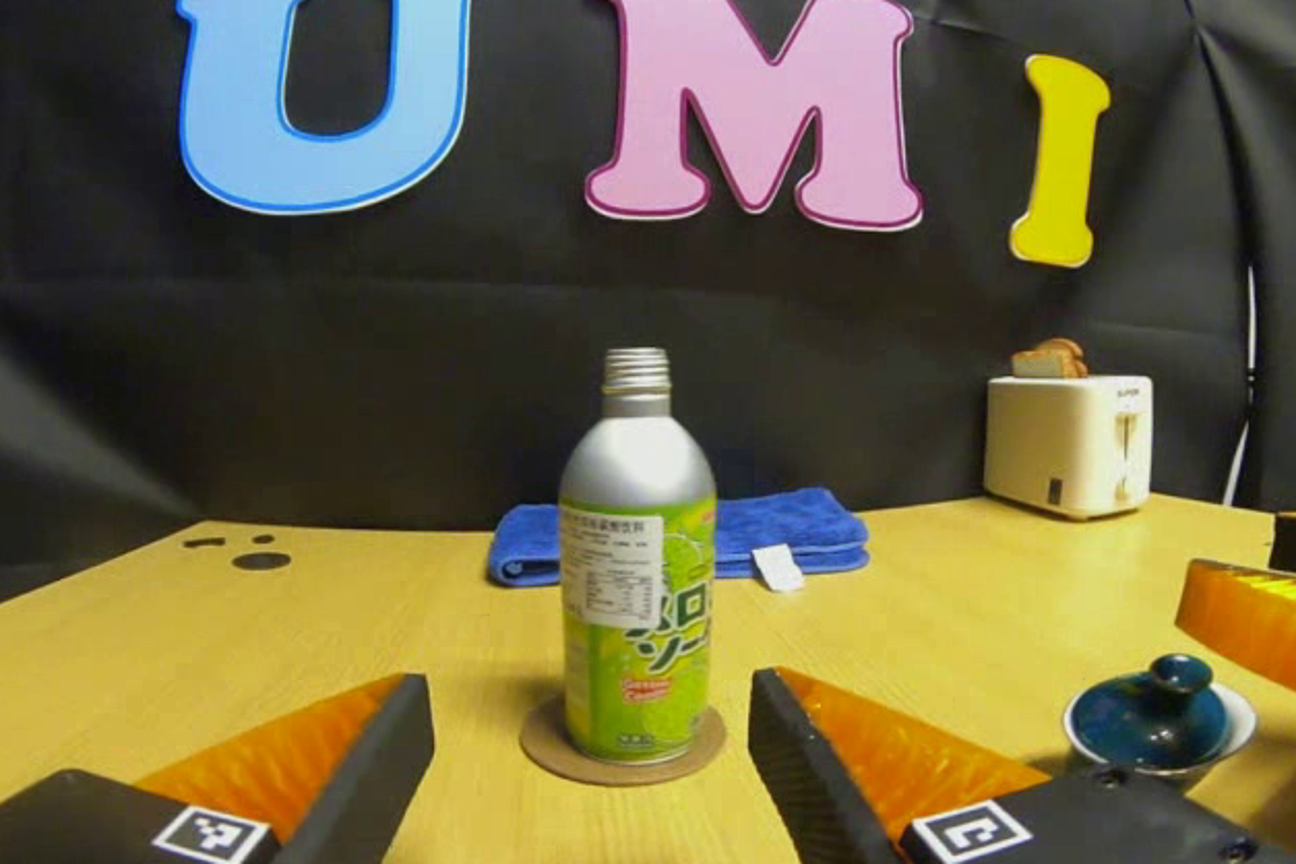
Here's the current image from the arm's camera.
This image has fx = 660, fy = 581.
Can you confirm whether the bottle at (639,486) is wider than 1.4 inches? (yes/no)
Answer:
Yes.
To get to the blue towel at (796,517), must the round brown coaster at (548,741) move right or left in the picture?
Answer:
right
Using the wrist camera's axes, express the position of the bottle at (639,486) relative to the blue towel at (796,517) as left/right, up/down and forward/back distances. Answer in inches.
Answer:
left: 7.2, up: 4.3, back: 14.2
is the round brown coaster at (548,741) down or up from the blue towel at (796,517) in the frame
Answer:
down
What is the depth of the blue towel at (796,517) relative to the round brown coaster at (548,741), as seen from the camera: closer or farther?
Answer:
farther
